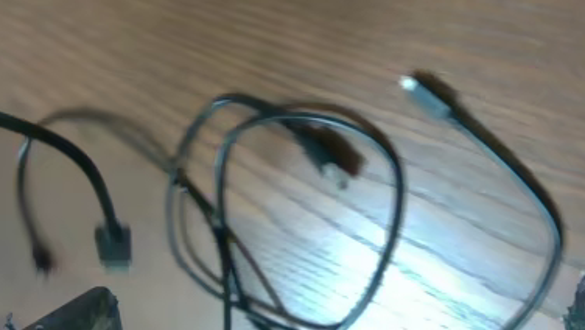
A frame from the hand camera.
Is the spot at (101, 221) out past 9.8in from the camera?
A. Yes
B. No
A. Yes

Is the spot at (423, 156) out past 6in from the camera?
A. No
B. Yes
B. Yes

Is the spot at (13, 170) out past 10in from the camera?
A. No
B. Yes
B. Yes

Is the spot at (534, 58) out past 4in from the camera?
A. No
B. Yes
B. Yes

